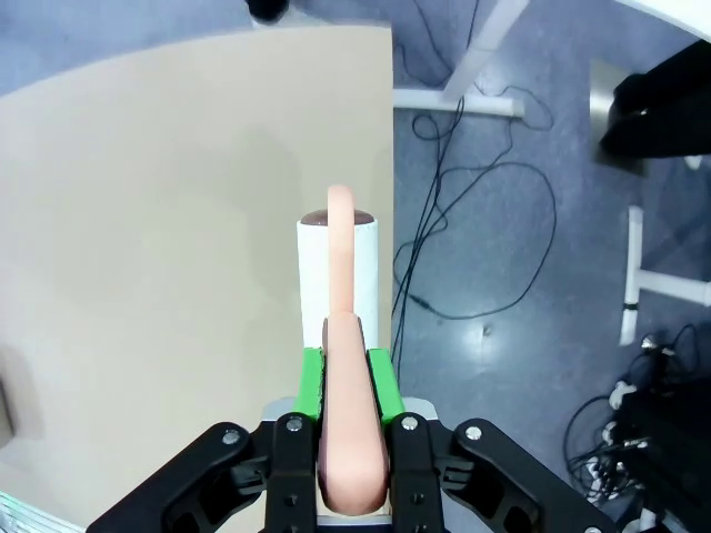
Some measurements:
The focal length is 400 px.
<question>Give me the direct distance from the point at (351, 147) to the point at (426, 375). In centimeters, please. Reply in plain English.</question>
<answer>Going straight from the point at (351, 147) to the point at (426, 375) covers 111.6 cm.</answer>
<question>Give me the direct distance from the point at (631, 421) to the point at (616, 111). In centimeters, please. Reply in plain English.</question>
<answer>Going straight from the point at (631, 421) to the point at (616, 111) covers 111.4 cm.</answer>
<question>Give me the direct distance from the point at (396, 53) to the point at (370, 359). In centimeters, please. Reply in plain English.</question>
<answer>Going straight from the point at (396, 53) to the point at (370, 359) covers 133.1 cm.</answer>
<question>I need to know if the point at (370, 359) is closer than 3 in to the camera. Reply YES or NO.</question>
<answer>NO</answer>
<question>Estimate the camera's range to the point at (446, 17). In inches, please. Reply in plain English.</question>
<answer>Seen from the camera, the point at (446, 17) lies at a depth of 47.7 in.</answer>
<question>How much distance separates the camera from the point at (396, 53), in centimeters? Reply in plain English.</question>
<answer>The distance between the lens and the point at (396, 53) is 123.0 cm.</answer>
